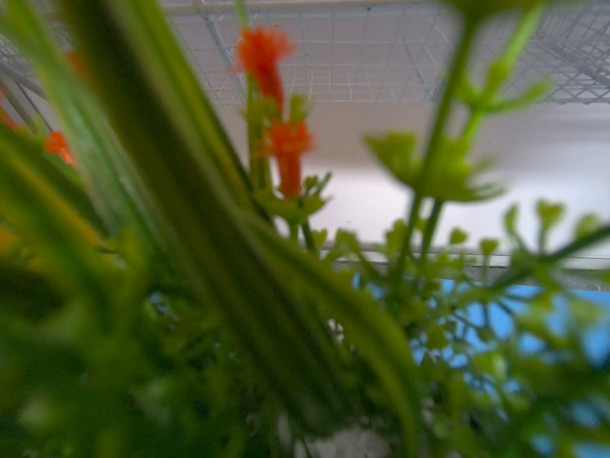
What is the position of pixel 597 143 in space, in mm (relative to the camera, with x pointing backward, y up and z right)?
(-296, 93, 344)

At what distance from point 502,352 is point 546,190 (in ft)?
1.233

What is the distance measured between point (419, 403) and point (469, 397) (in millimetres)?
15

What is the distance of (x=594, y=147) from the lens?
0.299m

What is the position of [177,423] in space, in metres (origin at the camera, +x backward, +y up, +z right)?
(-0.078, -0.055, -0.038)

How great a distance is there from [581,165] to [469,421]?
40.9 cm

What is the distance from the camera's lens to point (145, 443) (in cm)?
6.9

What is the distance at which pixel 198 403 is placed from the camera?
97 millimetres

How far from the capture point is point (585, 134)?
291 millimetres

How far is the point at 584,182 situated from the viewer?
1.082 feet

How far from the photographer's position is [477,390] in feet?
0.277

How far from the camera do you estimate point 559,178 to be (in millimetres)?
328

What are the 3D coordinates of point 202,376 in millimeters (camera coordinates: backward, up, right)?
(-106, -57, -42)

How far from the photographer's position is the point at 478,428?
0.063 metres

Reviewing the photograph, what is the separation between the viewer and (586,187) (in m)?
0.334
